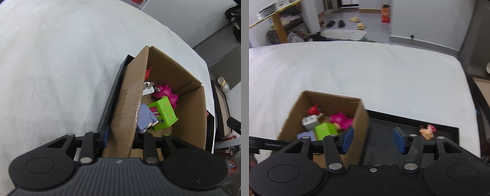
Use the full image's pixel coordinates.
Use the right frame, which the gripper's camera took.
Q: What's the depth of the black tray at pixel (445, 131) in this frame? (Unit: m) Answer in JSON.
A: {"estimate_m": 0.285}
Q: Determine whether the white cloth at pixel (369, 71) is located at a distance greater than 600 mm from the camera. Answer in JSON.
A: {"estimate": false}
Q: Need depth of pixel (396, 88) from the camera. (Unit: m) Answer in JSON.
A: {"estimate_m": 0.392}
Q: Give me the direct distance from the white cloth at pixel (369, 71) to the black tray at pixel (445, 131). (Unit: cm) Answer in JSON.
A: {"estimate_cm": 31.3}
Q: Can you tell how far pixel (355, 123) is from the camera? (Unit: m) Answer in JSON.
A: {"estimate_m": 0.215}
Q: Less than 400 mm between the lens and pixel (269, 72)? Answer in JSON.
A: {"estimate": false}
